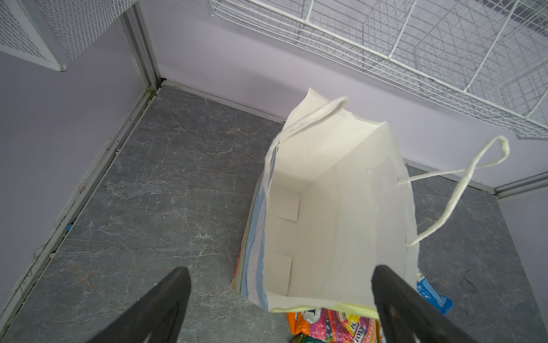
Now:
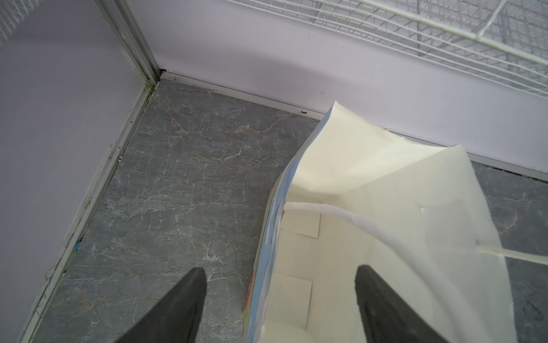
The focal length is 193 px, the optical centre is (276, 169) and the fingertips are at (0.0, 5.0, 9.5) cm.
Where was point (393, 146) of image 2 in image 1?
[346, 120]
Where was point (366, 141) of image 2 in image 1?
[329, 116]
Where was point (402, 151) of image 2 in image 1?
[353, 127]
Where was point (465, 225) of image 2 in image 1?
[391, 171]
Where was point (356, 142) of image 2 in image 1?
[323, 120]
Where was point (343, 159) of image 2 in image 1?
[315, 137]
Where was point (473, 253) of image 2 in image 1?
[396, 186]
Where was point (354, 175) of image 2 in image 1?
[325, 155]
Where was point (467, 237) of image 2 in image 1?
[393, 177]
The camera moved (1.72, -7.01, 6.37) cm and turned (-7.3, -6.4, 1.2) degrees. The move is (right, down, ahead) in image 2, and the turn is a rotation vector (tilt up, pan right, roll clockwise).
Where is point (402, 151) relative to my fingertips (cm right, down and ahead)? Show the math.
In image 1: (353, 127)
Lens distortion: small
Corrected for the turn = (353, 127) rotated by (7.3, 6.4, -1.2) degrees = (382, 95)
Shift in y = 95 − 151 = -56 px
Pixels from centre = 95 − 169 = -74 px
Depth = (focal length × move down − pixels from centre × move ahead) / shift = (193 × (-7.01) − (-74) × 6.37) / (-56) = (-1352.93 − (-471.38)) / (-56) = -881.55 / (-56) = 15.7 cm
Right of the camera = (x − centre x) × depth / focal length = (402 − 276) × 15.7 / 193 = 10.2 cm
Down from the camera = (y − centre y) × depth / focal length = (151 − 169) × 15.7 / 193 = -1.5 cm
Offset = (right, down, depth) − fingertips = (10.2, -1.5, 15.7) − (0.0, 5.0, 9.5) = (10.2, -6.5, 6.2) cm
Between the fingers? no
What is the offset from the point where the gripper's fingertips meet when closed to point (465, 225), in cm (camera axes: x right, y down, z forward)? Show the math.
In image 1: (391, 171)
Lens distortion: small
Corrected for the turn = (391, 171) rotated by (7.3, 6.4, -1.2) degrees = (423, 143)
Shift in y = 143 − 225 = -82 px
Pixels from centre = 143 − 169 = -26 px
Depth = (focal length × move down − pixels from centre × move ahead) / shift = (193 × (-7.01) − (-26) × 6.37) / (-82) = (-1352.93 − (-165.62)) / (-82) = -1187.31 / (-82) = 14.5 cm
Right of the camera ≈ 14.3 cm
Down from the camera ≈ 3.9 cm
Offset = (right, down, depth) − fingertips = (14.3, 3.9, 14.5) − (0.0, 5.0, 9.5) = (14.3, -1.1, 5.0) cm
Between the fingers? no
